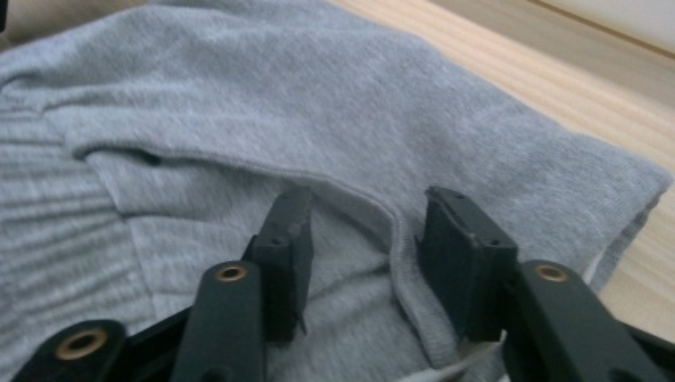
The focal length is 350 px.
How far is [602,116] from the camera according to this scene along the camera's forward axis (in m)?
0.148

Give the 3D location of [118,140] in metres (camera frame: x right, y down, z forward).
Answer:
(-0.071, -0.017, 0.113)

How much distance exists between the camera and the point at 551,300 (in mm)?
60

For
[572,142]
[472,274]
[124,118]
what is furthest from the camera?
[124,118]

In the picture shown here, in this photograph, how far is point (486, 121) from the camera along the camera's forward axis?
0.107 m

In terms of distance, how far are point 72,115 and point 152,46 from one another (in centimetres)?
4.1

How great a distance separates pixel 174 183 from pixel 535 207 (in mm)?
105

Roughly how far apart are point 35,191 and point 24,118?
0.039m

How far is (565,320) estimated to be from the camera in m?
0.055

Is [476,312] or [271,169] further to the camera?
[271,169]

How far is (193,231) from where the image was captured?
102mm

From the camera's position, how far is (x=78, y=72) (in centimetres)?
13.4

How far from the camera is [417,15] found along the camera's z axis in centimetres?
19.2

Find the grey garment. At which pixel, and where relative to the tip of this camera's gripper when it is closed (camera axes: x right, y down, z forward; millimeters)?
[239,102], offset (-44, -41, 14)

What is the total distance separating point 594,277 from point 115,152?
0.154m

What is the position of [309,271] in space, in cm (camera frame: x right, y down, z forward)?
(-0.7, 2.0, 8.6)

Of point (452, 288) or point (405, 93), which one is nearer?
point (452, 288)

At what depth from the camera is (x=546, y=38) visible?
0.577 feet
